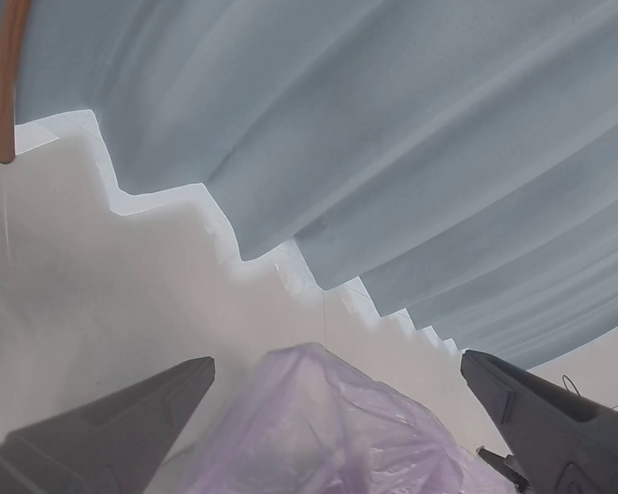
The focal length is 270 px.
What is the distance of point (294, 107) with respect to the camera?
1.048ft

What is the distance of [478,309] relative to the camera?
744mm

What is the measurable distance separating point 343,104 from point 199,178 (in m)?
0.259

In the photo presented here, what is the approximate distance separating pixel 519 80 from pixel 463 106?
0.538ft

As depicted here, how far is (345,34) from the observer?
10.18 inches

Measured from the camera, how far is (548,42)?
154mm

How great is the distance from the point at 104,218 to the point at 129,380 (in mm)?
206

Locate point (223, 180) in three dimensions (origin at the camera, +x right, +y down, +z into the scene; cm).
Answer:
(-13.9, -10.5, 41.3)

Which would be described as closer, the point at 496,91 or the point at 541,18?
the point at 541,18

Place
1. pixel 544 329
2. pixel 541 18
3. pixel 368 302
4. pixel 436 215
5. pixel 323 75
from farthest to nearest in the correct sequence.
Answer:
pixel 544 329, pixel 368 302, pixel 436 215, pixel 323 75, pixel 541 18

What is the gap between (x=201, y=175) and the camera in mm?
409

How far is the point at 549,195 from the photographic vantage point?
0.385 m

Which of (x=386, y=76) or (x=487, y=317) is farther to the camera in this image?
(x=487, y=317)

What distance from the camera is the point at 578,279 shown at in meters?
0.596

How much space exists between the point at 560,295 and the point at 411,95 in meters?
0.948

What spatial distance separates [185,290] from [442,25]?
45.9 centimetres

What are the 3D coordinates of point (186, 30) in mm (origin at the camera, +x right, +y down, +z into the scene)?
(-123, -204, 197)

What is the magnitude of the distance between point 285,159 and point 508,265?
2.033 ft

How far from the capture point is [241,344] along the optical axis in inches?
15.17

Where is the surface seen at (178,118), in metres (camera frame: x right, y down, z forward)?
(-0.144, -0.137, 0.258)

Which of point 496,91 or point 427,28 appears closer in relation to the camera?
point 427,28

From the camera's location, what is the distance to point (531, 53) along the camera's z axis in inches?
6.63

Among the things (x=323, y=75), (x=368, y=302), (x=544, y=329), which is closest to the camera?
(x=323, y=75)
